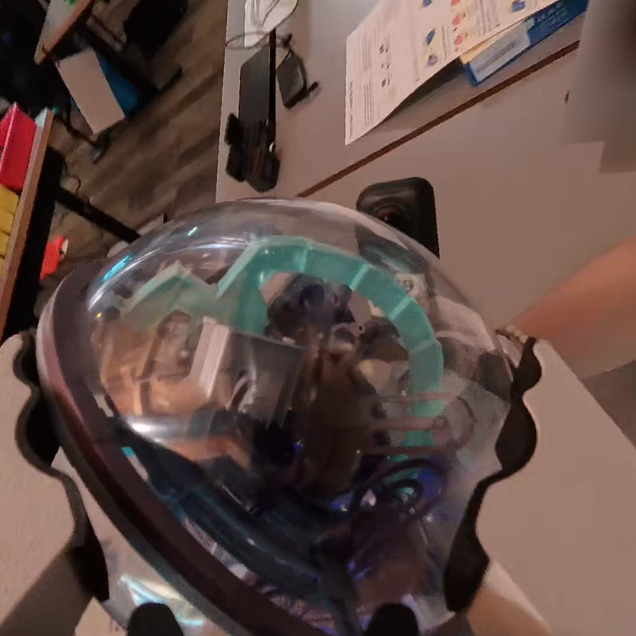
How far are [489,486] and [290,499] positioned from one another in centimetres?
4.5

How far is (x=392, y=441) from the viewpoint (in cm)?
11.8

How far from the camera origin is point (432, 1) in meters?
0.855

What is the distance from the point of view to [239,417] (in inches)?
4.24

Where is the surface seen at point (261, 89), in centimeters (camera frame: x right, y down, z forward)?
(-14.2, -53.9, 117.1)

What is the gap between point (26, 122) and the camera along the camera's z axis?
6.712ft

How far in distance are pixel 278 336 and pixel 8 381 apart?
0.210ft

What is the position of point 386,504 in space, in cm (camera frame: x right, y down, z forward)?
(1.7, 4.7, 11.1)

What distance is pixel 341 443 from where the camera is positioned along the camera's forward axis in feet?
0.372

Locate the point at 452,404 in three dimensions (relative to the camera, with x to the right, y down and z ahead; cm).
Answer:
(3.6, 2.4, 12.7)

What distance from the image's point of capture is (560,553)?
6.8 cm

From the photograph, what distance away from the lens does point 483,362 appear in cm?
13.7

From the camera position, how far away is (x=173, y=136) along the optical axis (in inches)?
118.60

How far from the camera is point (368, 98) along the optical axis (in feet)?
3.011

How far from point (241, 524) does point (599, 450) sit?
7.3 centimetres
